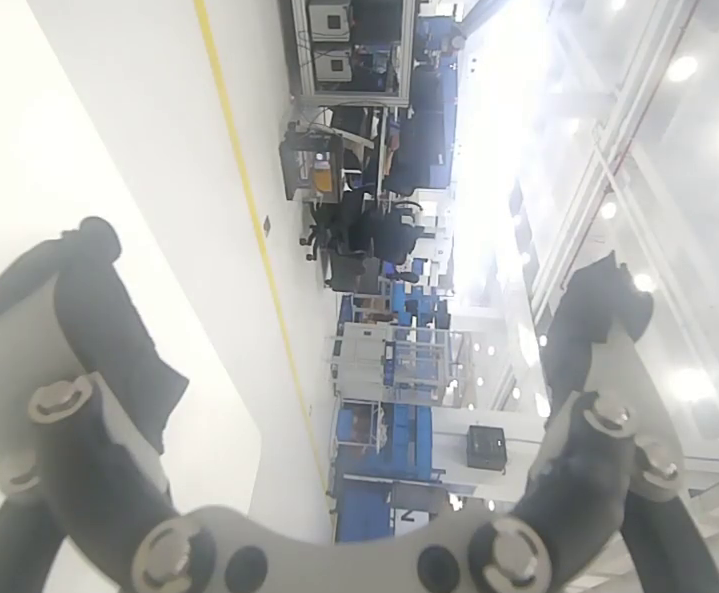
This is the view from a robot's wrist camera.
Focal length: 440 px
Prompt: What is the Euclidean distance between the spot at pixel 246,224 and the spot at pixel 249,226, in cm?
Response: Best guess: 3.7 cm.

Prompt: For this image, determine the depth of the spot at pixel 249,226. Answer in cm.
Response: It's roughly 265.7 cm from the lens.

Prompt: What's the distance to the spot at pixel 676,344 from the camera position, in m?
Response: Looks like 6.119 m.

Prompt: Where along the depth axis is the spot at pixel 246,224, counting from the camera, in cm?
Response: Roughly 262.1 cm from the viewpoint.

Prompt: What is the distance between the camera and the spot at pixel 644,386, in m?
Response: It's 0.094 m away.

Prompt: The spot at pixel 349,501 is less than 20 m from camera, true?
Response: yes

